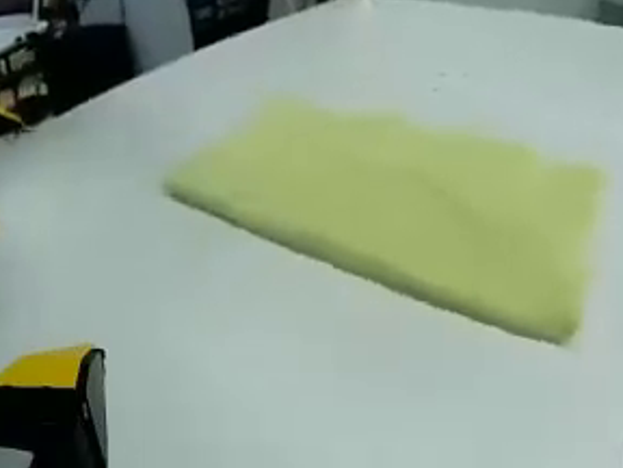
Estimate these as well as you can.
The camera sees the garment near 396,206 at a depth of thirty-five centimetres.
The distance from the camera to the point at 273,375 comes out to twenty-five centimetres.
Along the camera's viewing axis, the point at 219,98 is fifty-nine centimetres out.
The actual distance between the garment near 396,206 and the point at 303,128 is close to eighteen centimetres.
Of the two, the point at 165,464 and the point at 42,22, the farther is the point at 42,22.
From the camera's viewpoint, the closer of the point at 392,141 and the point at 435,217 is the point at 435,217.
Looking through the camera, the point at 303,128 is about forty-nine centimetres away.
